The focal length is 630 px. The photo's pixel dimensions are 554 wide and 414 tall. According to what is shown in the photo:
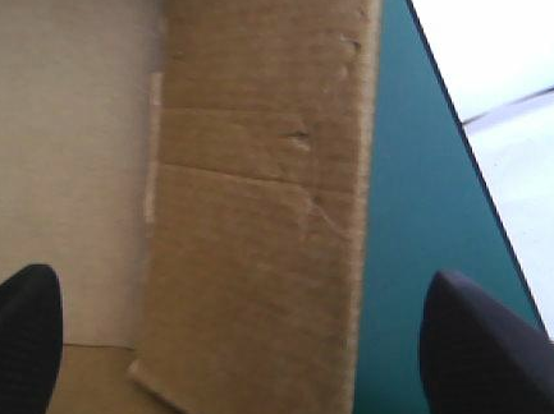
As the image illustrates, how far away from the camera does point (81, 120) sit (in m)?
0.27

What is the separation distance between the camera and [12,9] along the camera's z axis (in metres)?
0.26

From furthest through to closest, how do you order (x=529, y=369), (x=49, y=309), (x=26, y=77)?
(x=26, y=77)
(x=49, y=309)
(x=529, y=369)

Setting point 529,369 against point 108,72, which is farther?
point 108,72

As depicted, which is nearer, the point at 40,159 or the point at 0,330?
the point at 0,330

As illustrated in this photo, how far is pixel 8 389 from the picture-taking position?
0.320 ft

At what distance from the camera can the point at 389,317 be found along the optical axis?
0.912ft

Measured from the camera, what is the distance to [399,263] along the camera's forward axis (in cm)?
27.8

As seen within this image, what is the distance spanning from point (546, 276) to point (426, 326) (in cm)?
22.3

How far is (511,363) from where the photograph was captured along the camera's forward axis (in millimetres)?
93

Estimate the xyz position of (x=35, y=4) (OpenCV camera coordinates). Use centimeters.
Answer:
(-10.2, -8.6, 25.6)

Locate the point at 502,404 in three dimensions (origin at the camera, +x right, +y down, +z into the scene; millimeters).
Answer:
(32, 28, 96)

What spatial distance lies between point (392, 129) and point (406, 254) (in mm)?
54

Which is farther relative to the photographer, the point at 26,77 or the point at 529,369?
the point at 26,77

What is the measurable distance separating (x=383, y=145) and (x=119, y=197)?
0.12 meters

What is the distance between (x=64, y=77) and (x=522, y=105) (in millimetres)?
216

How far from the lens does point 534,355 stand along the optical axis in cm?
9.3

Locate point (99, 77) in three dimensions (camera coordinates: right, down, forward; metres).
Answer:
(-0.076, -0.055, 0.263)

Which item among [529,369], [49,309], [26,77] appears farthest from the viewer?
[26,77]

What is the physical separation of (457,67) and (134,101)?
0.16 meters

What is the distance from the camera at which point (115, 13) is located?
0.26m

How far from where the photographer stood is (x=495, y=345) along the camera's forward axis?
0.10 metres

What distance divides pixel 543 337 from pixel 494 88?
236 mm
